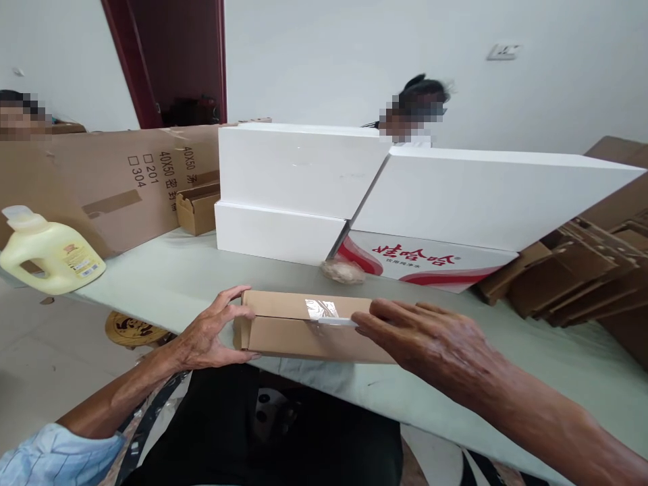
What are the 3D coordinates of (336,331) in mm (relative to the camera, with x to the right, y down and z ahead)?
(14, 161, 320)

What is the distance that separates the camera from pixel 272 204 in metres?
0.536

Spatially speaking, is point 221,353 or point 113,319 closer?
point 221,353

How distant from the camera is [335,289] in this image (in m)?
0.632

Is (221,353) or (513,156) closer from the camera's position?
(221,353)

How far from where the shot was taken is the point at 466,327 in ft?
0.824

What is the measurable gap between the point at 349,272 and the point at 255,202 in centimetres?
34.4

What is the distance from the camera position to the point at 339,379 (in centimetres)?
43.5

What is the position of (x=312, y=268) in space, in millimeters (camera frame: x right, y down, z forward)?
(-36, 104, 676)

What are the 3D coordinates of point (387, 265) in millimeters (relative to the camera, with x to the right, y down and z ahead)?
(160, 82, 696)

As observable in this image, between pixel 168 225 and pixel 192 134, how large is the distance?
0.410 m

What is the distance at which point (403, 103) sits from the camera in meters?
1.040

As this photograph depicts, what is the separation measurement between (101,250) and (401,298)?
0.862 m

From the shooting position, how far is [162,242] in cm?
57.7

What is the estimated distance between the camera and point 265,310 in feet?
1.004

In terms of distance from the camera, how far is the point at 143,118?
1.462 metres

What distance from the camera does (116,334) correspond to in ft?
1.687

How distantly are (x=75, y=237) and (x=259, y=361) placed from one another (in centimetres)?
56.3

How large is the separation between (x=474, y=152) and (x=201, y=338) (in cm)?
64.8

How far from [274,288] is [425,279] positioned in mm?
423
